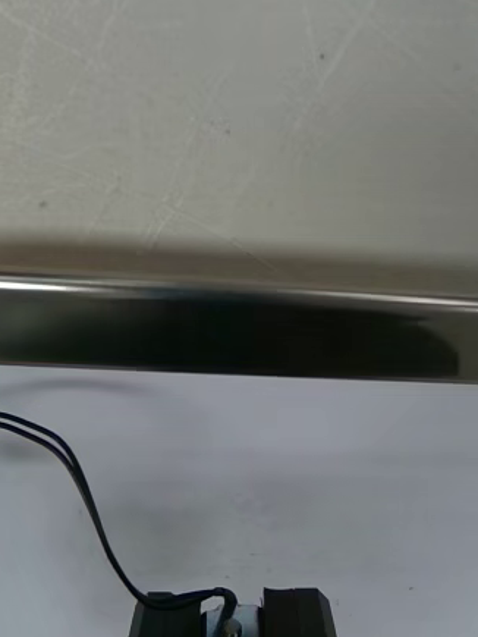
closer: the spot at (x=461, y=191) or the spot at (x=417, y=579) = spot at (x=461, y=191)
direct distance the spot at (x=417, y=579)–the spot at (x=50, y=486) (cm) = 8.5
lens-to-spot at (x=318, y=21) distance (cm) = 8.5
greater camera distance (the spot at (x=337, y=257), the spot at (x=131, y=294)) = spot at (x=337, y=257)
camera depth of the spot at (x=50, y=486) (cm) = 11.3
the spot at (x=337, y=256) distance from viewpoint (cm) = 9.9
